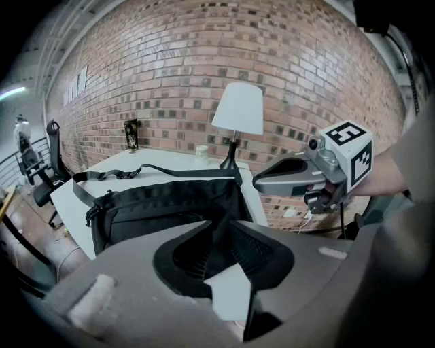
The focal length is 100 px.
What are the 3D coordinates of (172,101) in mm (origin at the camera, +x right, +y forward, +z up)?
(-249, 471, 388)

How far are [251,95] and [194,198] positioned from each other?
0.373 metres

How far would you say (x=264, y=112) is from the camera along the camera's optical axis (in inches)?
18.01

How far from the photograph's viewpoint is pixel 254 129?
33.6cm

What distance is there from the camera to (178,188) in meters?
0.248

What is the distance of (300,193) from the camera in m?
0.123

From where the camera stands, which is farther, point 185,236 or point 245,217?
point 245,217

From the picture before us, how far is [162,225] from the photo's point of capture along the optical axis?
159 millimetres

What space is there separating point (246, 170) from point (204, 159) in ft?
0.731

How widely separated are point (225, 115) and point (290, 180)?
0.309 m

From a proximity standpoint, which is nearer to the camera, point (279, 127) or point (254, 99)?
point (254, 99)

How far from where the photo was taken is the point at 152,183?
1.031ft

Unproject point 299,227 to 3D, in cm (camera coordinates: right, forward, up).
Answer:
(84.6, 83.0, -58.0)

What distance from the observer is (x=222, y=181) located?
0.299m

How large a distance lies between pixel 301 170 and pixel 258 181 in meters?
0.068

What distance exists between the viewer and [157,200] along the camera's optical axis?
0.645 feet

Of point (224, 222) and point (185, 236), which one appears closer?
point (185, 236)

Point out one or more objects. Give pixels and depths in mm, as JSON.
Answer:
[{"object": "bag", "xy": [170, 204], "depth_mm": 198}]
